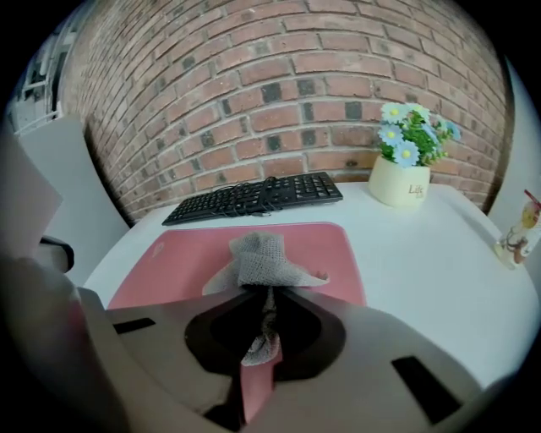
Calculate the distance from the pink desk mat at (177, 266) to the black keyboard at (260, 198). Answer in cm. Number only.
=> 19.1
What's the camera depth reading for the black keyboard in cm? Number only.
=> 24.8
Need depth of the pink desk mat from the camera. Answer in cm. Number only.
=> 17.1
